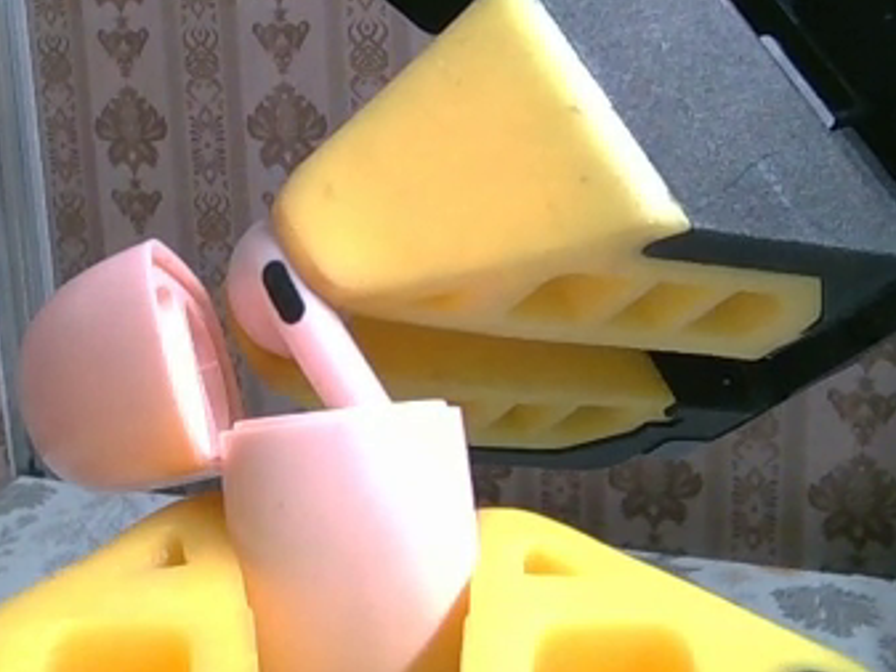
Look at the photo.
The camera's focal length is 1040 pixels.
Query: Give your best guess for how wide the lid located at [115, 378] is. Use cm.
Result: About 1.8 cm.
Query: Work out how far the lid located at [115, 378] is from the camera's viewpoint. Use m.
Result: About 0.081 m.
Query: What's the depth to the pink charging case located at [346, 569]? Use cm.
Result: About 7.4 cm.
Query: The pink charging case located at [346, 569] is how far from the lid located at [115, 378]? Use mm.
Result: About 23 mm.
